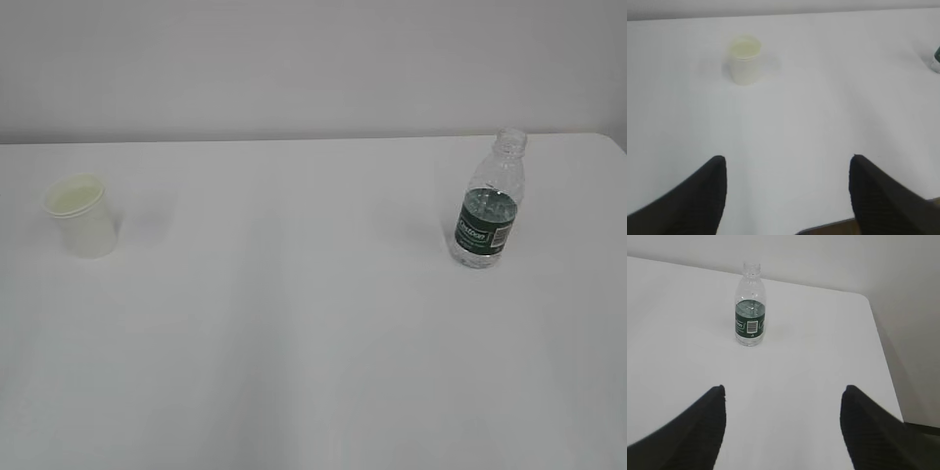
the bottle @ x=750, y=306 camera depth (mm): 441
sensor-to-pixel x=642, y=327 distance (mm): 507
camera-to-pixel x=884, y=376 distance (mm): 493
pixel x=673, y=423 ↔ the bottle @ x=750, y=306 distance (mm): 372
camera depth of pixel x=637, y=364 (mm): 438
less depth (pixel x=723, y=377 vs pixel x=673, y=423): pixel x=673, y=423
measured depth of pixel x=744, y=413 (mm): 395
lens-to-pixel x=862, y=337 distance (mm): 577
